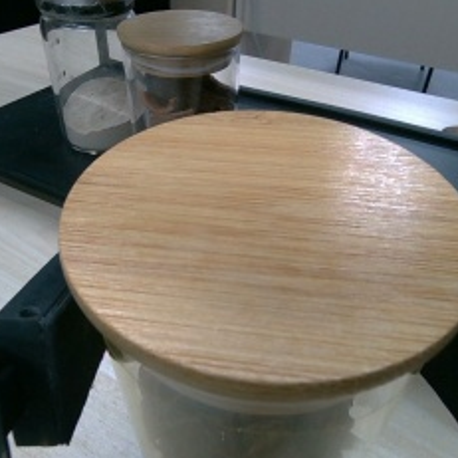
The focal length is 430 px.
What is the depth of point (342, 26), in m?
1.429
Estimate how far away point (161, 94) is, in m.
0.224
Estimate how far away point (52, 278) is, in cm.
6.8
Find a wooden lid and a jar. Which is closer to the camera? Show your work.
Wooden lid: at (270, 240), depth ≈ 6.0 cm
Jar: at (179, 42), depth ≈ 20.8 cm
Compare the depths: 6.0 < 20.8
Answer: wooden lid
